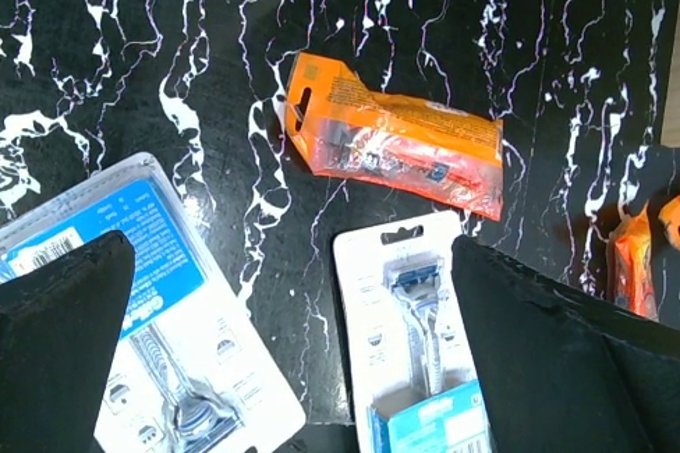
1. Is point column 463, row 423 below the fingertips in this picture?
yes
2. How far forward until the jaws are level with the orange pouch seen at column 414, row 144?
approx. 157 mm
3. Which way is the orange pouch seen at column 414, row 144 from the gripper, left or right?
right
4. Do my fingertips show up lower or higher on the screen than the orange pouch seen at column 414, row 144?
lower
